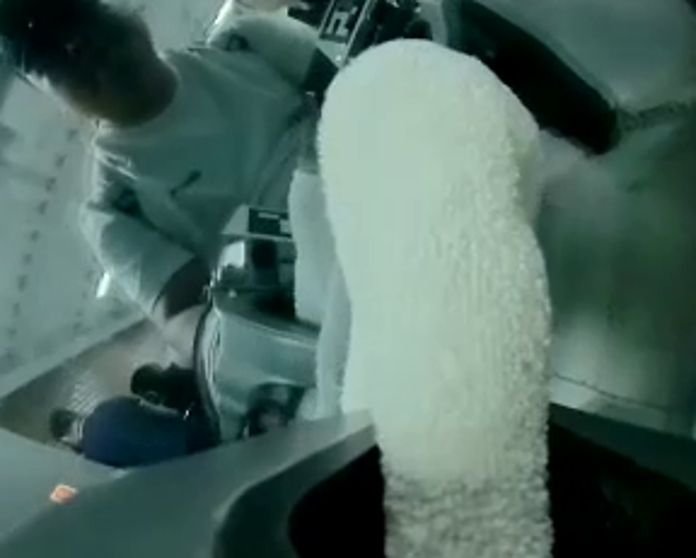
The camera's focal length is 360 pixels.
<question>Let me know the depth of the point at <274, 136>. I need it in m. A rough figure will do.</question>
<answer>I'd say 0.55 m.</answer>
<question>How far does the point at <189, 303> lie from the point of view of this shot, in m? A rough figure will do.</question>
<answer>The point at <189, 303> sits about 0.49 m away.</answer>
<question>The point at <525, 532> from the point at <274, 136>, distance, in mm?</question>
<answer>Around 576 mm.</answer>
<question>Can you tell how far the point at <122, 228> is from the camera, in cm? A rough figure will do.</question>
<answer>Depth: 50 cm.</answer>
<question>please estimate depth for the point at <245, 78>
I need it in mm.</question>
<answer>The depth is 535 mm.</answer>
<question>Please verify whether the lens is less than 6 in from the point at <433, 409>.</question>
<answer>Yes</answer>
